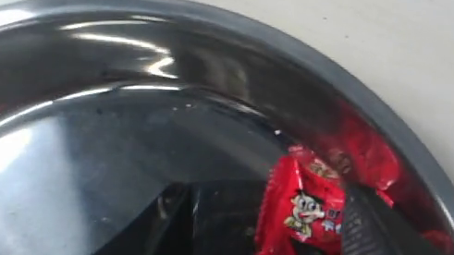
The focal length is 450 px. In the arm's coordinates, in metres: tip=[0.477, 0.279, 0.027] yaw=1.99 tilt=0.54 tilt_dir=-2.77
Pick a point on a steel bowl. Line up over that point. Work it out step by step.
Steel bowl: at (255, 30)
Where the gripper would land: (265, 208)
Gap right in the picture ≈ -0.004 m
Gap up in the picture ≈ 0.054 m
Picture right, in the arm's axes = (cos(yaw), sin(yaw)) = (cos(1.99), sin(1.99)) = (-0.407, 0.913)
Picture up, in the arm's axes = (-sin(yaw), cos(yaw)) = (-0.913, -0.407)
Move = gap right × picture right + gap up × picture up = -0.004 × (-0.407, 0.913) + 0.054 × (-0.913, -0.407) = (-0.048, -0.026) m
Target = tip + move = (0.477, 0.279) + (-0.048, -0.026) = (0.429, 0.253) m
Length of the move = √((-0.048)² + (-0.026)²) = 0.055 m
Lined up before the move (within 0.02 m)? 0.055 ≥ 0.02, so no
